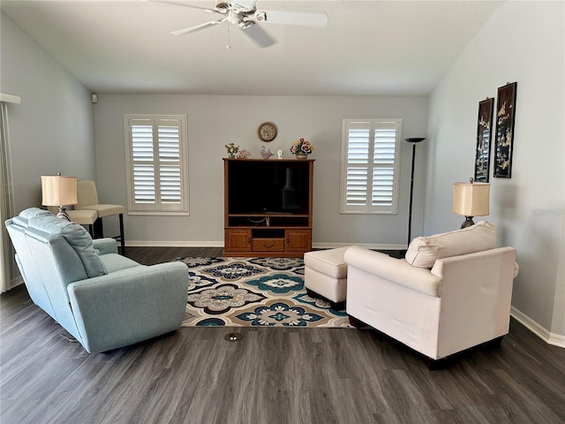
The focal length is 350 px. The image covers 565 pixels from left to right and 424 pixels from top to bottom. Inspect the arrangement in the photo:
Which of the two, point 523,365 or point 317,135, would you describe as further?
point 317,135

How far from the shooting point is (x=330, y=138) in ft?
18.7

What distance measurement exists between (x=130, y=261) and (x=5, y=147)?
1.93 metres

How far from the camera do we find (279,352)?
2584 millimetres

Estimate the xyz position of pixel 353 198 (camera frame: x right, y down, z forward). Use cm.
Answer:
(118, -23, 579)

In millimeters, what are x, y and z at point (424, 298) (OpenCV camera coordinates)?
(929, 565, 2287)

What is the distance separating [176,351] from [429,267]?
1.91 meters

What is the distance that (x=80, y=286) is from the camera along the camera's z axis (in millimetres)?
2299

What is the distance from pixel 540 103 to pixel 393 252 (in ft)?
10.5

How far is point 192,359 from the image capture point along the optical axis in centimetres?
249

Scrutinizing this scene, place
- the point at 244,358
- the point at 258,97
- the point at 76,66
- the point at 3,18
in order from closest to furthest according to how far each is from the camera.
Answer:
1. the point at 244,358
2. the point at 3,18
3. the point at 76,66
4. the point at 258,97

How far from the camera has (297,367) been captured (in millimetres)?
2402

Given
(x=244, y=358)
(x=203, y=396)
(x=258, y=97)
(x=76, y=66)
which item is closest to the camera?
(x=203, y=396)

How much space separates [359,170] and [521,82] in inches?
108

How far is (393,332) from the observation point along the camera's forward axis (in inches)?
100

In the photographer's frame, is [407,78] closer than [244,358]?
No

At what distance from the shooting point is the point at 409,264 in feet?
7.80

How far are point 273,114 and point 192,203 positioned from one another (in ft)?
6.55

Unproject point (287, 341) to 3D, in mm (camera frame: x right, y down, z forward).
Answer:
(38, 1021, 2754)

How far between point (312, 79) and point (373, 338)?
3.72 metres

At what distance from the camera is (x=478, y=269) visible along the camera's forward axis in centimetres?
236

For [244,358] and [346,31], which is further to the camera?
[346,31]

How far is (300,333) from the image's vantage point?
2885 millimetres
